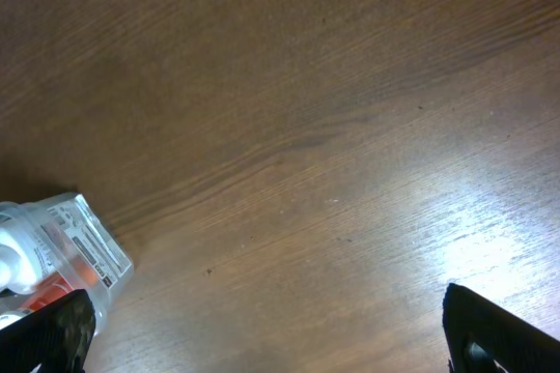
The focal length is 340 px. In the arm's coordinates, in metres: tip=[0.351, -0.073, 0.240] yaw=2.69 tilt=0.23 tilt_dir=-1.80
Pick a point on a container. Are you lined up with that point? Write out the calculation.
Container: at (28, 242)
Where the gripper would land: (269, 170)
Offset right in the image ≈ -0.187 m
Offset up in the image ≈ -0.044 m
Image right, in the arm's axes = (cos(yaw), sin(yaw)) = (cos(2.69), sin(2.69)) = (-0.900, 0.436)
Image up, in the arm's axes = (-sin(yaw), cos(yaw)) = (-0.436, -0.900)
Move = offset right * image right + offset up * image up = -0.187 * (-0.900, 0.436) + (-0.044) * (-0.436, -0.900) = (0.187, -0.042) m
Target = tip + move = (0.351, -0.073) + (0.187, -0.042) = (0.538, -0.115) m
Length of the move = sqrt(0.187^2 + (-0.042)^2) = 0.192 m
Lined up (within 0.02 m)? 0.192 >= 0.02, so no
